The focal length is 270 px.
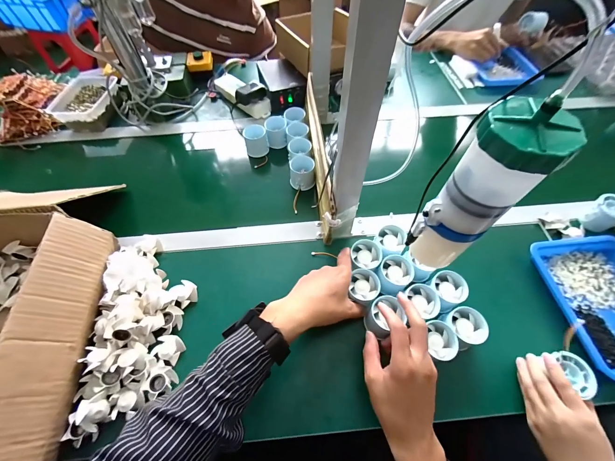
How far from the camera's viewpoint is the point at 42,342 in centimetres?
34.3

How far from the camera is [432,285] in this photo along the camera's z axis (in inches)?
16.63

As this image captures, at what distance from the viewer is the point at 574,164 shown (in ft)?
2.89

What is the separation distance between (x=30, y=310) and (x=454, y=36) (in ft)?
4.05

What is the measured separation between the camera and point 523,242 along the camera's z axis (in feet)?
1.71

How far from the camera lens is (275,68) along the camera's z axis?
774mm

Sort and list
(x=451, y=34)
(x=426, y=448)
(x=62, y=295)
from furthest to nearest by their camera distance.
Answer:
(x=451, y=34) > (x=62, y=295) > (x=426, y=448)

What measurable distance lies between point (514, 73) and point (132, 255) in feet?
3.82

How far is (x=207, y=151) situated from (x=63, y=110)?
37.7 centimetres

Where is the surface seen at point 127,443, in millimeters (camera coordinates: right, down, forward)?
(-168, 199, 253)

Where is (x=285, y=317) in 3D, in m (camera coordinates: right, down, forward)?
(-0.027, 0.105, 0.328)

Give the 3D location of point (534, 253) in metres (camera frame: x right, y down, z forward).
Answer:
(0.403, 0.041, 0.480)

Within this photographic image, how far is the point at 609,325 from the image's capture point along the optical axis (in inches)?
17.14

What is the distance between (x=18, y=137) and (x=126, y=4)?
1.549 ft

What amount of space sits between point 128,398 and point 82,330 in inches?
4.53

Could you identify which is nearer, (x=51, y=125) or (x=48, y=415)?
(x=48, y=415)

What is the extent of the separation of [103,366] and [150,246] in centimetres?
20.8

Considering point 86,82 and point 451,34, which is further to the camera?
point 451,34

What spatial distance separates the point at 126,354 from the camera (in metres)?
0.39

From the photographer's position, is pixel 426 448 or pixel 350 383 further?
pixel 350 383

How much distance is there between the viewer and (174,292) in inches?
17.57

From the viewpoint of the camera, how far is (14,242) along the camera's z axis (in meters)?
0.46

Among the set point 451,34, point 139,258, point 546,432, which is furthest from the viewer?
point 451,34
